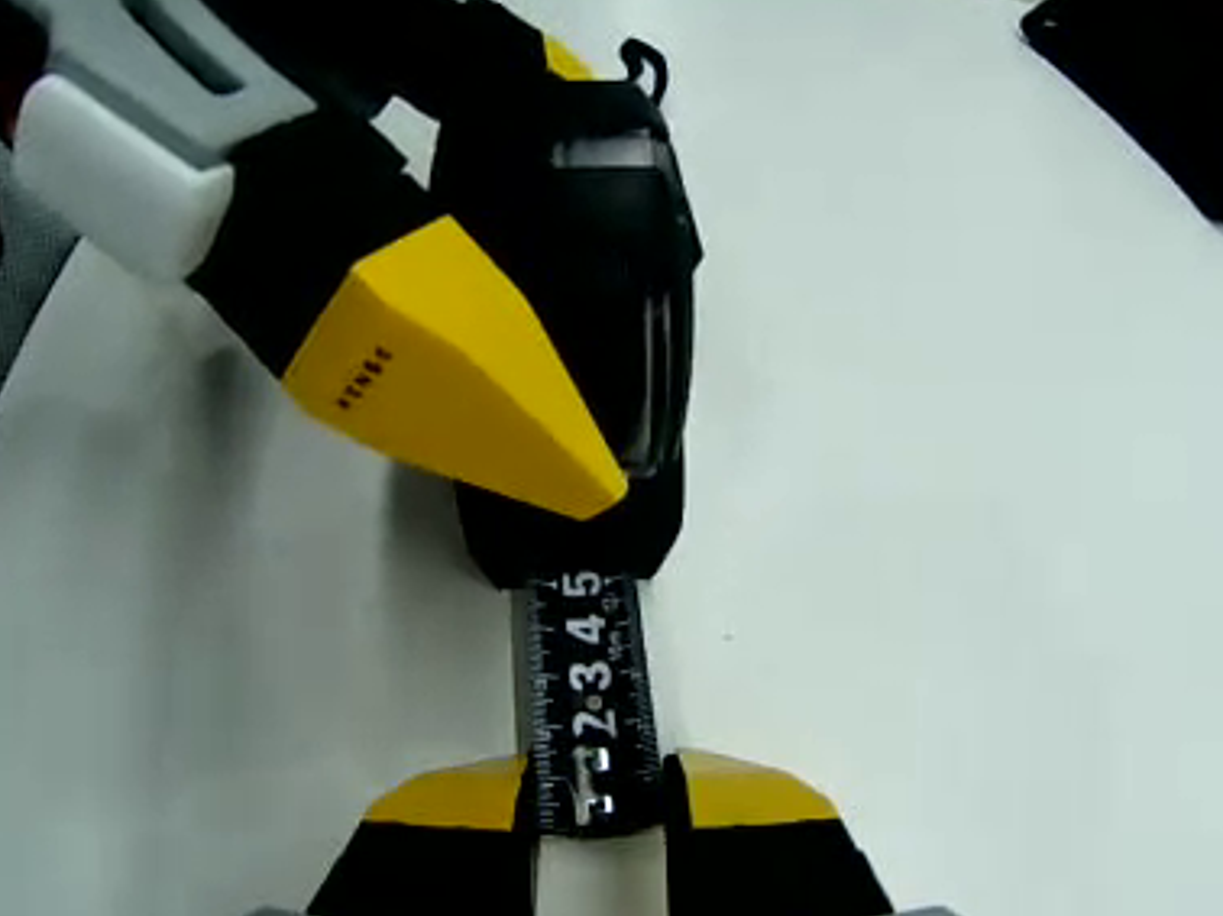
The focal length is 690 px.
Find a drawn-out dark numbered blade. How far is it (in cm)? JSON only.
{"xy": [587, 700], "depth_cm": 11.6}
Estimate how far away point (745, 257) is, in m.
0.205
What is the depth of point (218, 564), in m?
0.150
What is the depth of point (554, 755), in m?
0.111
